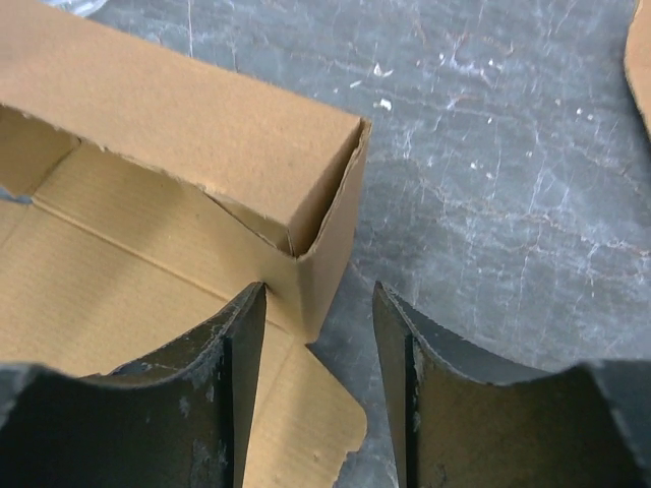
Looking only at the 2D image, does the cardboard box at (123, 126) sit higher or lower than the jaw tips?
higher
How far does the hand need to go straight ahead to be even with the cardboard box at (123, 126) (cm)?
2.1
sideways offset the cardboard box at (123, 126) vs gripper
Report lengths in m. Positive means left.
+0.056
